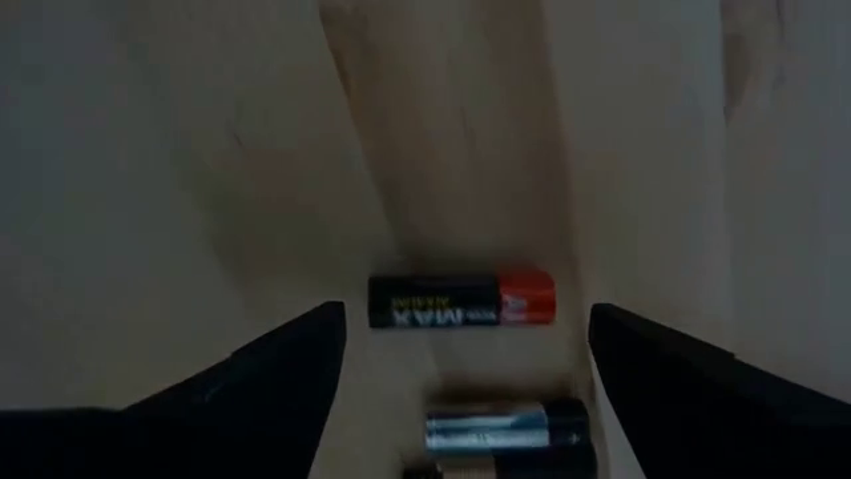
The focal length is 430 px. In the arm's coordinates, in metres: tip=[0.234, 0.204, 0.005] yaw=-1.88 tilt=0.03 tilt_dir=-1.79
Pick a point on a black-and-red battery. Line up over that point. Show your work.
Black-and-red battery: at (460, 300)
Spot straight below the gripper: (471, 313)
Gap right in the image ≈ -0.002 m
Gap up in the image ≈ 0.004 m
Image right, in the arm's axes = (cos(yaw), sin(yaw)) = (cos(-1.88), sin(-1.88)) = (-0.304, -0.953)
Image up, in the arm's axes = (-sin(yaw), cos(yaw)) = (0.953, -0.304)
Move = gap right · image right + gap up · image up = -0.002 · (-0.304, -0.953) + 0.004 · (0.953, -0.304) = (0.004, 0.001) m
New position = tip + move = (0.234, 0.204) + (0.004, 0.001) = (0.238, 0.205) m
Distance to move = √(0.004² + 0.001²) = 0.004 m
Lined up before moving (within 0.02 m)? 0.004 < 0.02, so yes
